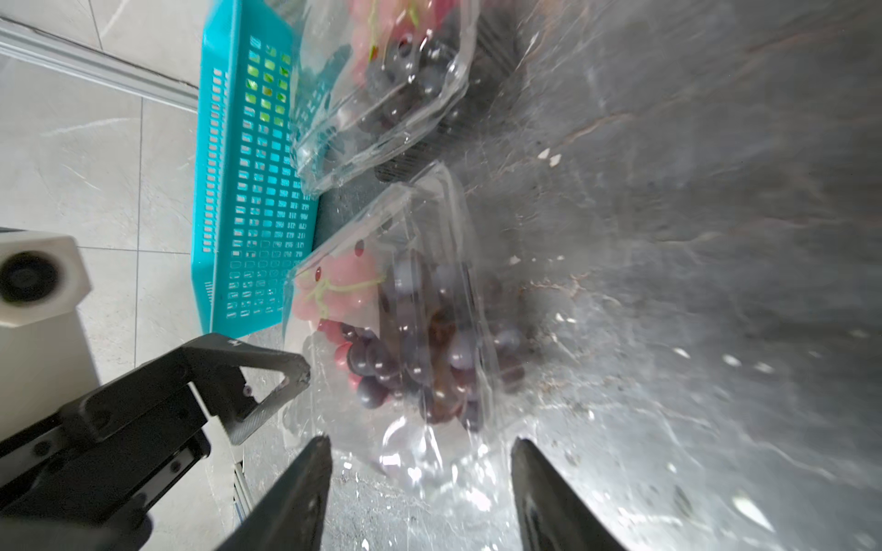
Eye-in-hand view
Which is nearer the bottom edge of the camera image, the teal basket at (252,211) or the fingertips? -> the fingertips
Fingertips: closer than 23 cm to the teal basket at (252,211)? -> no
